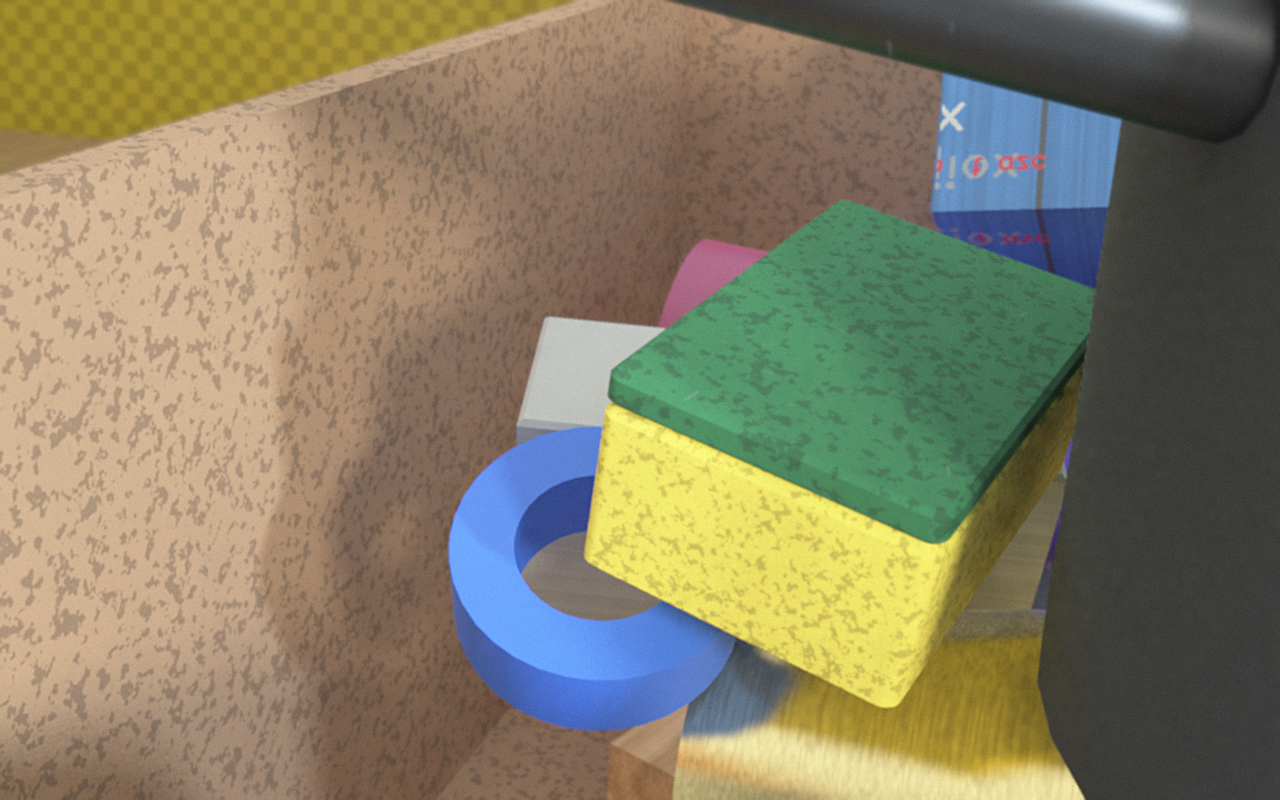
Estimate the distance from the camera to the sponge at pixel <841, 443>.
about 228 millimetres
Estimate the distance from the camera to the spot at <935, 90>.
about 533 millimetres
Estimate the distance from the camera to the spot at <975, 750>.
about 261 millimetres
